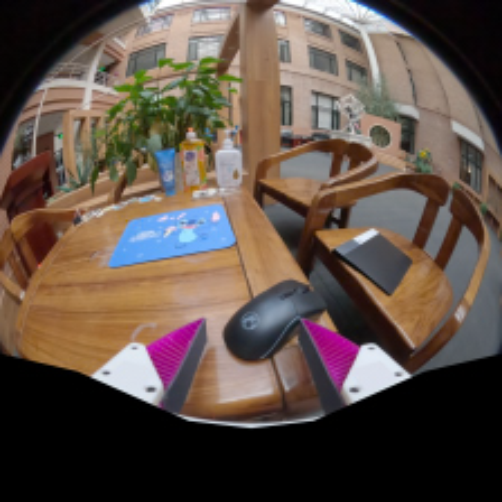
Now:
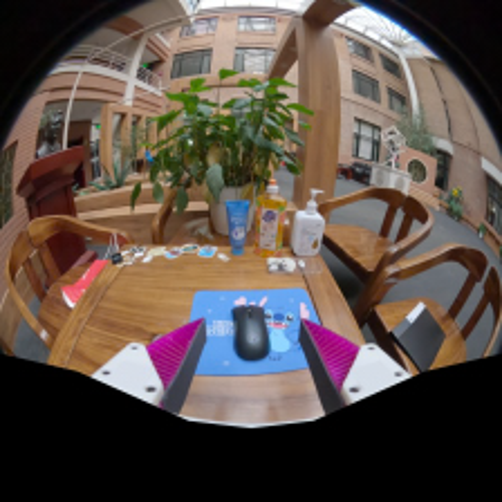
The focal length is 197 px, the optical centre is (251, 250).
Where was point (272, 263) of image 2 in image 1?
[195, 193]
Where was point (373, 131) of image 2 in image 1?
[332, 102]
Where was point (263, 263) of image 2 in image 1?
[189, 195]
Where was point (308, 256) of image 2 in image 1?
[231, 186]
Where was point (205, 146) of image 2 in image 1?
[147, 123]
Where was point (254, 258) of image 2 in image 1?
[183, 195]
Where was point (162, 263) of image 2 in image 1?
[110, 213]
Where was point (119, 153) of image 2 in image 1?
[81, 156]
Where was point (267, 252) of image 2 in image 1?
[194, 188]
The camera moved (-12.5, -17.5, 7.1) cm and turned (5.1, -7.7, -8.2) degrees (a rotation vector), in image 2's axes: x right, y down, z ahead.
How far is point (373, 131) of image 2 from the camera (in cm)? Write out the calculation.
In image 1: (332, 102)
Lens distortion: too large to triangulate
Depth by eye ≈ 565.2 cm
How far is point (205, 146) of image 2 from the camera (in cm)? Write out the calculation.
In image 1: (147, 123)
Lens distortion: too large to triangulate
Depth by eye ≈ 81.6 cm
